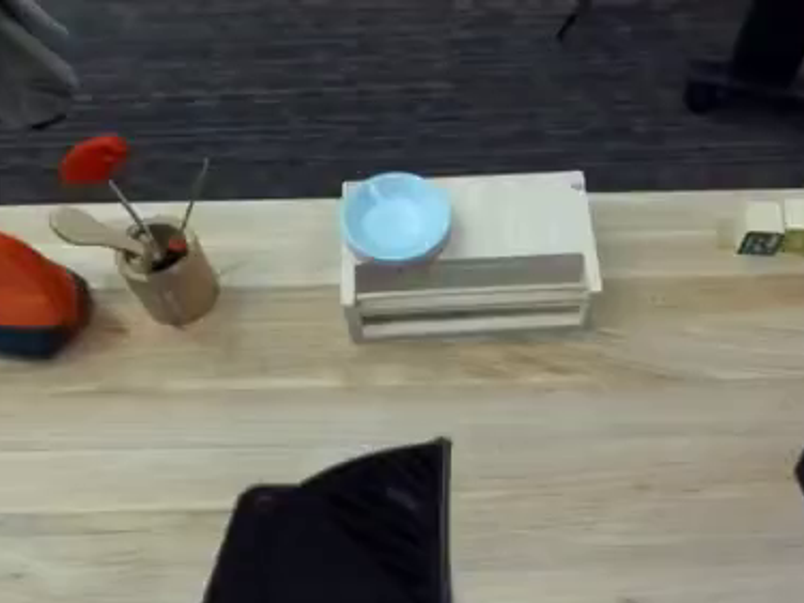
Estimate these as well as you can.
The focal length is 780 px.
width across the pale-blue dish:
8 cm
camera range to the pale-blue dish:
57 cm
